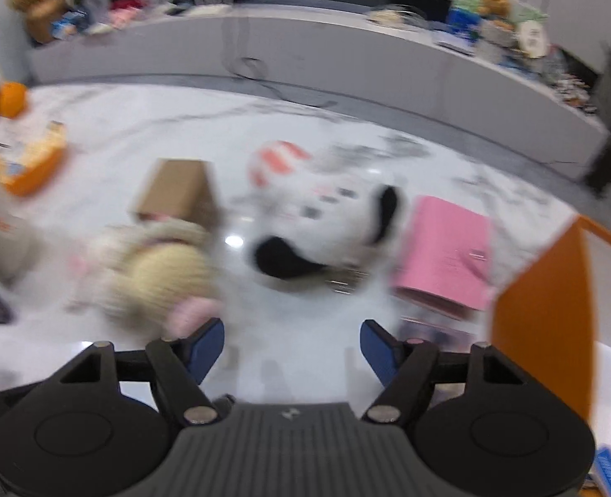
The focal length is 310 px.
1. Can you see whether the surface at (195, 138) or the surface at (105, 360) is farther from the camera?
The surface at (195, 138).
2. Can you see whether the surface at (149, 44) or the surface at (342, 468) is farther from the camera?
The surface at (149, 44).
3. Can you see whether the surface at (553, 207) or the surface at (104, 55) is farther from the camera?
The surface at (104, 55).
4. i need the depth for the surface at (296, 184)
20.7 cm.
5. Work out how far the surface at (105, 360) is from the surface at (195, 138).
31.7 cm.
